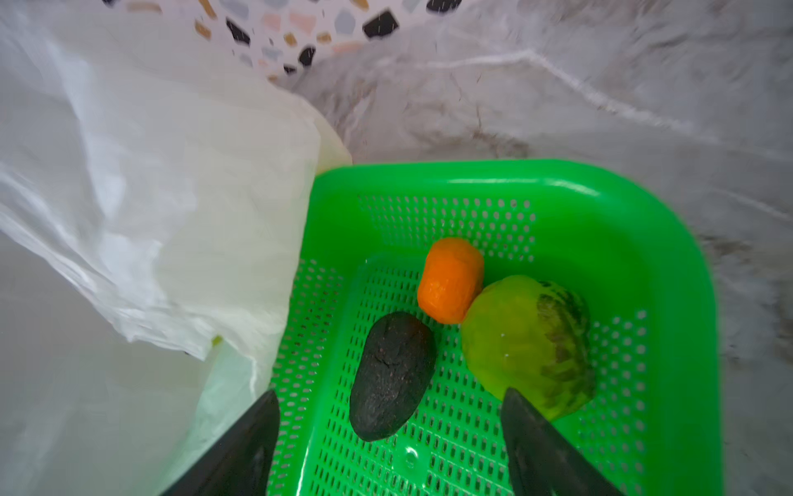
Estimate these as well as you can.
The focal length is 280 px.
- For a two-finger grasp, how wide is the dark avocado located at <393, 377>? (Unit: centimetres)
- 5.3 cm
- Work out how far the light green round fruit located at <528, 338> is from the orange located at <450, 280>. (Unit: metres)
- 0.065 m
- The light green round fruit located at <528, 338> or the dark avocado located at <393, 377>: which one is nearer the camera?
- the light green round fruit
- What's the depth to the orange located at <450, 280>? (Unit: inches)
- 7.8 in
